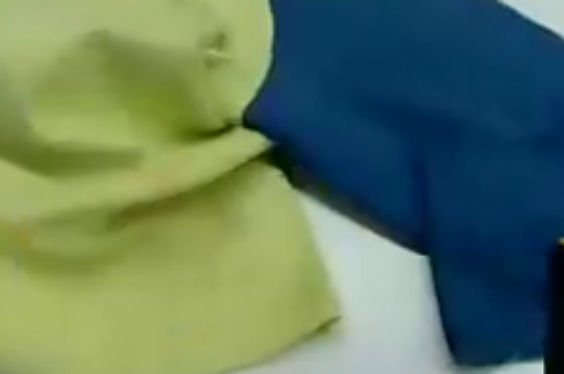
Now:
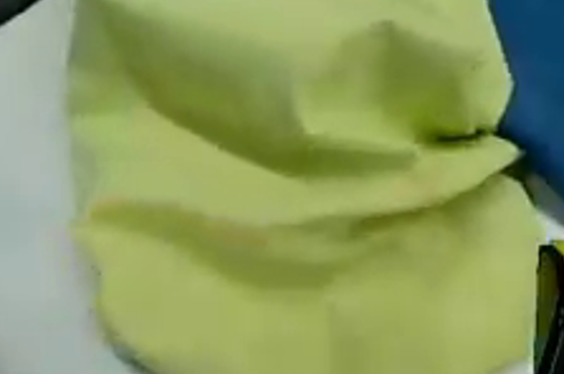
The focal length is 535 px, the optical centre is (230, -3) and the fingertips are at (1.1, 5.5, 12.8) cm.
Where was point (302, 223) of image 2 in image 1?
[47, 218]
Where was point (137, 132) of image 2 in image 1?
out of view
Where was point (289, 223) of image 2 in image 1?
[37, 219]
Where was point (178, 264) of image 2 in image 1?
out of view
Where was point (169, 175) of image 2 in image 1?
out of view
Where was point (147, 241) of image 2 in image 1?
out of view
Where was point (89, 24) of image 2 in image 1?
out of view
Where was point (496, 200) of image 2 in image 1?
[253, 188]
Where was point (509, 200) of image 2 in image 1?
[267, 187]
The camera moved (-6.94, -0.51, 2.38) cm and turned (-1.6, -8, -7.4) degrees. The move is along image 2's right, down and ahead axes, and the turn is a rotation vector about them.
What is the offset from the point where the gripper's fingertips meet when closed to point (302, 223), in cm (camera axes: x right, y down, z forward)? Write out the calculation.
Match in image 1: (47, 218)
Lens distortion: too large to triangulate
Depth by eye: about 16.3 cm
Right of the camera: about 2.3 cm
Down from the camera: about 7.4 cm
Offset = (right, down, depth) - fingertips = (2.3, 7.4, 16.3) - (1.1, 5.5, 12.8) = (1.2, 1.9, 3.5) cm
Between the fingers? no
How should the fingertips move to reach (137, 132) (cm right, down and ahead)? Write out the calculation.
Match in image 1: out of view, so can't triangulate
Depth by eye: about 19.7 cm
Right of the camera: about -3.5 cm
Down from the camera: about 5.2 cm
Offset = (right, down, depth) - fingertips = (-3.5, 5.2, 19.7) - (1.1, 5.5, 12.8) = (-4.6, -0.3, 6.9) cm
Between the fingers? no
